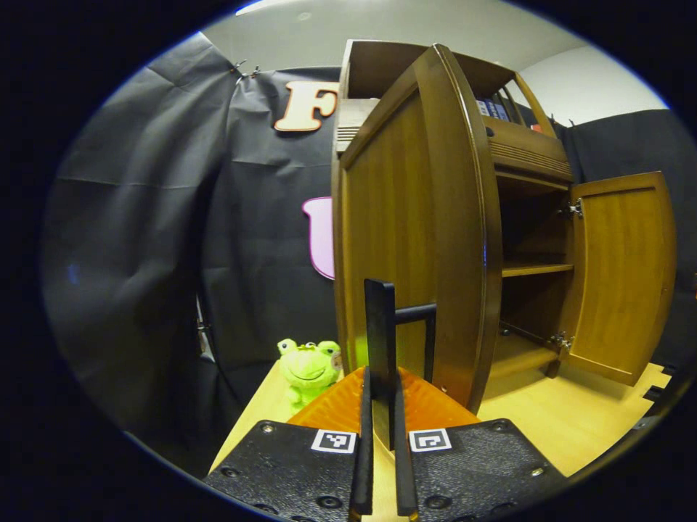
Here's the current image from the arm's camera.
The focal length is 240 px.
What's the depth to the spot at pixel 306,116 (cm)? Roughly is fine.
71 cm, roughly.
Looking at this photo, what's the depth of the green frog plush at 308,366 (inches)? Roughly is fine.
It's 17 in away.
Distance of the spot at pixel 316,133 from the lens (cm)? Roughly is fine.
Its depth is about 74 cm.
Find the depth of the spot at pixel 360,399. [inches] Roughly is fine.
I'd say 4 in.
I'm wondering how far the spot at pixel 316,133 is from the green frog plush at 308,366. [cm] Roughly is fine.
84 cm or so.
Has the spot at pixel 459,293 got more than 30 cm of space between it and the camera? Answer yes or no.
No.
